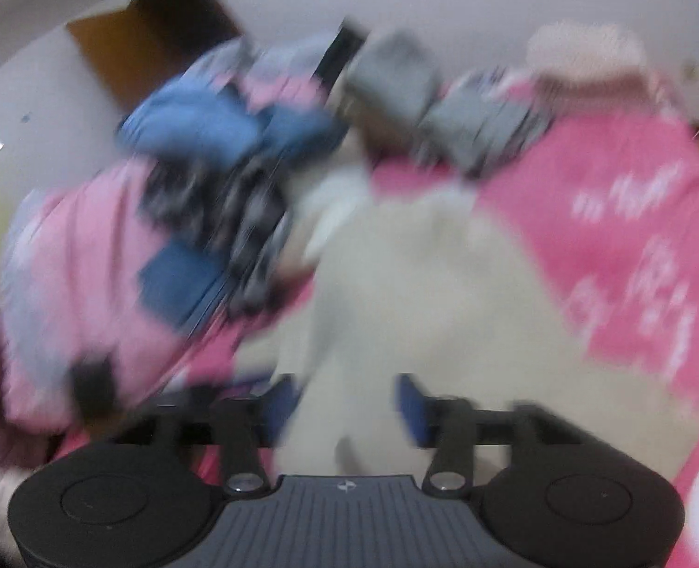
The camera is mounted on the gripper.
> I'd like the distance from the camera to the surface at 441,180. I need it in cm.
Close to 50.9 centimetres.
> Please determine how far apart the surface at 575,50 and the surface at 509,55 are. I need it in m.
roughly 1.031 metres
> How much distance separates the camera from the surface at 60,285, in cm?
Approximately 49.6 centimetres.
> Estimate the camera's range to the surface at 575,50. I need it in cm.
Somewhere near 40.2 centimetres.
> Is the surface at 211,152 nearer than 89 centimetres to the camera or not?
Yes
